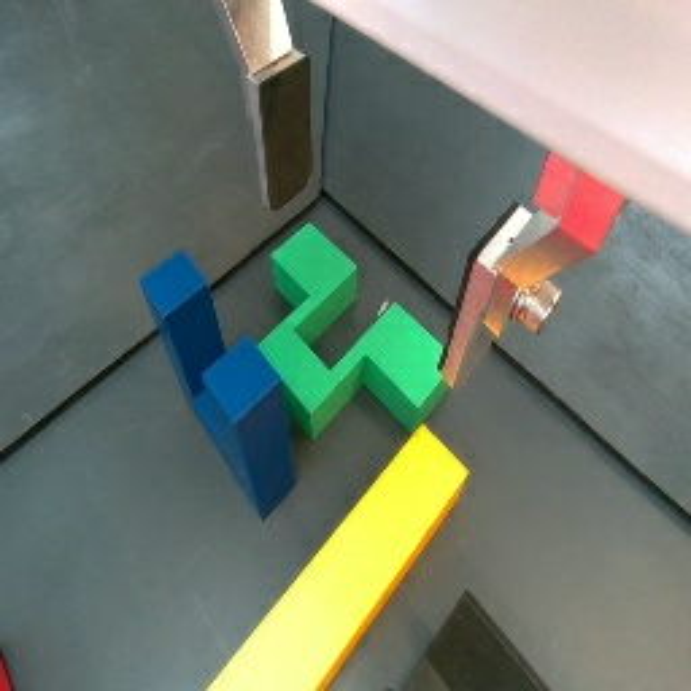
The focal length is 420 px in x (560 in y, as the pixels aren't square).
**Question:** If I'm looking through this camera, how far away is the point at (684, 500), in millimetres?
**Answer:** 278 millimetres from the camera.

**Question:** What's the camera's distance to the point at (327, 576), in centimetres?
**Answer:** Around 23.3 centimetres.

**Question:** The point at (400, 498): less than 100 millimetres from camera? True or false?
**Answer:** false

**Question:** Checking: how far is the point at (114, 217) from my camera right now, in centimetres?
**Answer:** The depth is 33.0 centimetres.

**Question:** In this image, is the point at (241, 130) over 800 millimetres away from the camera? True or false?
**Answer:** false

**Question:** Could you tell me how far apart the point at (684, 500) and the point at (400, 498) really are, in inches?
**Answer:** They're about 7.6 inches apart.

